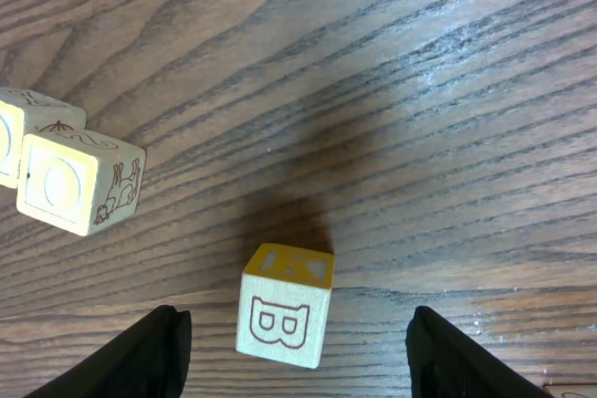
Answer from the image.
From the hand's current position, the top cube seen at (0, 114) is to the left.
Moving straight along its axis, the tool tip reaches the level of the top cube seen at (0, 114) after 51mm.
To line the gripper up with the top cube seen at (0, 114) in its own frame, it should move 97mm left and 45mm up.
